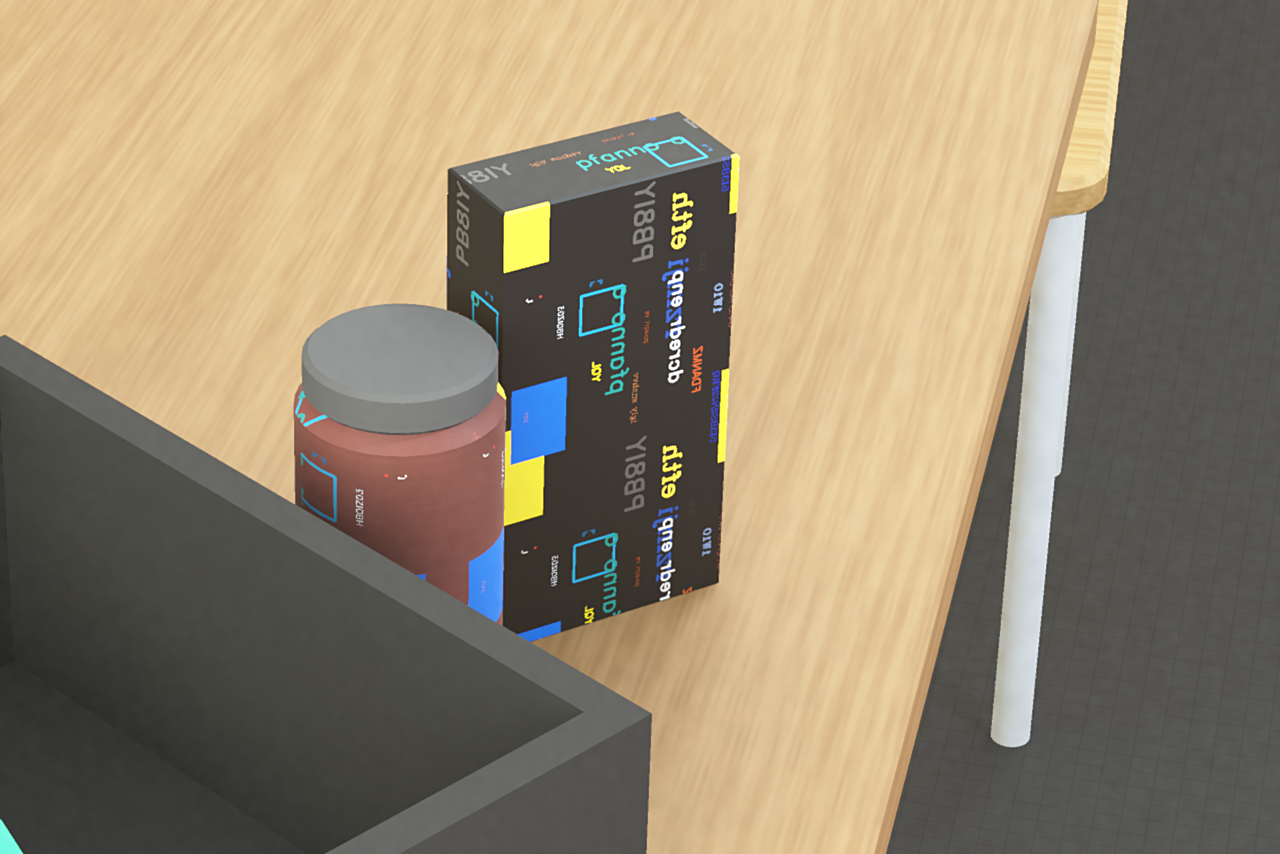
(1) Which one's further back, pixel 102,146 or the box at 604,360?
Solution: pixel 102,146
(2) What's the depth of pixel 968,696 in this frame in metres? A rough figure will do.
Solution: around 3.0 meters
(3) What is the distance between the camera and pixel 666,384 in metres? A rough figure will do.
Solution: around 1.4 meters
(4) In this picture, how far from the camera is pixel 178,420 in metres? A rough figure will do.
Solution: around 1.6 meters
